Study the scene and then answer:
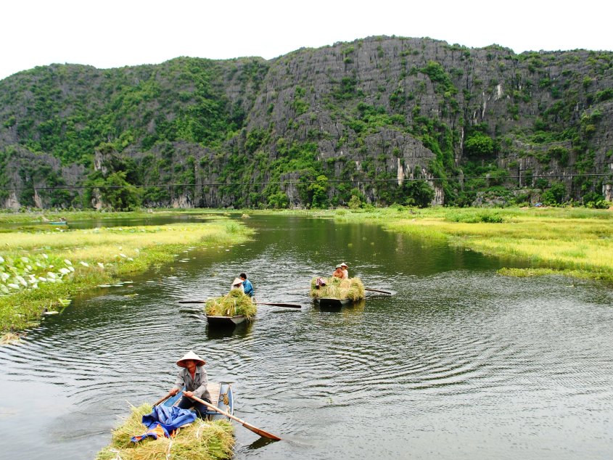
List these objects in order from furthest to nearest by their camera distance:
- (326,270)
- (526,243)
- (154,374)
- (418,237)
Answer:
1. (418,237)
2. (526,243)
3. (326,270)
4. (154,374)

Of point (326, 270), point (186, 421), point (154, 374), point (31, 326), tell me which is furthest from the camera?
point (326, 270)

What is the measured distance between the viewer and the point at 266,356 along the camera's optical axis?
52.9 ft

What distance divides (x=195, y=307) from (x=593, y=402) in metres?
16.1

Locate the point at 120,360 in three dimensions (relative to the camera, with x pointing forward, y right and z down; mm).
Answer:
(15550, -6063, 4263)

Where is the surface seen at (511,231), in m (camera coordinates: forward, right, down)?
(56.35, 23.69, 0.14)

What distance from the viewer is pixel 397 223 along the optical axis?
260 feet

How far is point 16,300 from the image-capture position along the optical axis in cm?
2217

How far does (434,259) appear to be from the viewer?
38.8m

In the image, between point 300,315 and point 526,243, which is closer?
point 300,315

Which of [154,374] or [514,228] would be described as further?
[514,228]

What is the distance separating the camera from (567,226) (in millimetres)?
58769

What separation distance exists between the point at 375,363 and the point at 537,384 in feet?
15.5

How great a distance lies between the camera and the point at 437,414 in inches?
478

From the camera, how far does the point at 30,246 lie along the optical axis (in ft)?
124

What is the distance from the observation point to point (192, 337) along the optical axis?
59.7 feet

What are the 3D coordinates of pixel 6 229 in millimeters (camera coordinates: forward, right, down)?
(62535, -39362, -34)

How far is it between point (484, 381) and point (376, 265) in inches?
848

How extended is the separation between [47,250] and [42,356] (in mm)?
22110

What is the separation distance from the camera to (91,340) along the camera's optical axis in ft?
57.9

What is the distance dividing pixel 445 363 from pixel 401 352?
1.53 m

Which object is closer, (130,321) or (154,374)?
(154,374)

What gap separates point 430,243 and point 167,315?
34.4m
